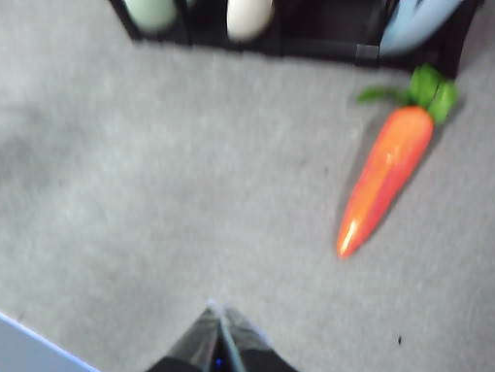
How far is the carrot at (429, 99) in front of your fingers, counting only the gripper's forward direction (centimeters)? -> 28.1 centimeters.
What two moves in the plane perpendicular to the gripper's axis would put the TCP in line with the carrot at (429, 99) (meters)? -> Right 0.182 meters; up 0.041 meters.
